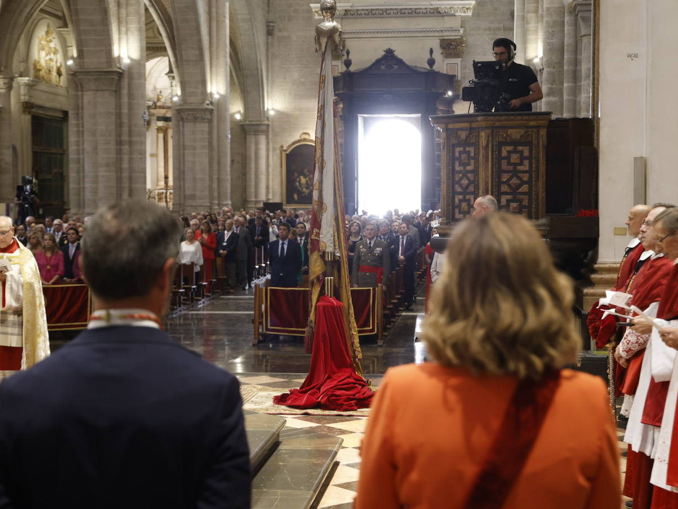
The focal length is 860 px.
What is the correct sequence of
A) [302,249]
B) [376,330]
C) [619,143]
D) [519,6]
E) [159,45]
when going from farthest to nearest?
1. [159,45]
2. [519,6]
3. [302,249]
4. [376,330]
5. [619,143]

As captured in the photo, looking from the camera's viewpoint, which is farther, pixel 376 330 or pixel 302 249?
pixel 302 249

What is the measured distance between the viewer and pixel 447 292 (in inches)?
65.1

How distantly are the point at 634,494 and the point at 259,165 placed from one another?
27933 mm

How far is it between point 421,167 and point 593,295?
20.0 m

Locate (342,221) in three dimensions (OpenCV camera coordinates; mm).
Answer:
(36, -304, 7942)

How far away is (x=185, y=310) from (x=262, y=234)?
5.97 meters

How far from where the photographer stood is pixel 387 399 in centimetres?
167

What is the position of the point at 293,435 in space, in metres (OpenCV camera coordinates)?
(-0.33, 1.31, 6.24)

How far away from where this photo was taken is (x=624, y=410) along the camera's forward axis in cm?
507

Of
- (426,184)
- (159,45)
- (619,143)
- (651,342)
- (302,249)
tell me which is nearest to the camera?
(651,342)

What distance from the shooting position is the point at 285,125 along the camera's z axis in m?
31.8

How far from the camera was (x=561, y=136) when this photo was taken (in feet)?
27.1

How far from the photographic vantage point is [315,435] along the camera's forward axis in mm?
6269

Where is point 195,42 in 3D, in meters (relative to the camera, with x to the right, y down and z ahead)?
(-3.87, -5.71, 23.23)

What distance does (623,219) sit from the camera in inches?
292

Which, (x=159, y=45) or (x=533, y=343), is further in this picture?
(x=159, y=45)

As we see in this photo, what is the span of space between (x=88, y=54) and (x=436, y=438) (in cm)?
1740

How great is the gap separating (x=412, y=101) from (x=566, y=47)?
1399 centimetres

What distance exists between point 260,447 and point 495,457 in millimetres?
3610

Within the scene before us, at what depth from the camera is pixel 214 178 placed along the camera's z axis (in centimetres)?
2444

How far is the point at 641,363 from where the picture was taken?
4664 millimetres

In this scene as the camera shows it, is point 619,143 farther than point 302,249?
No
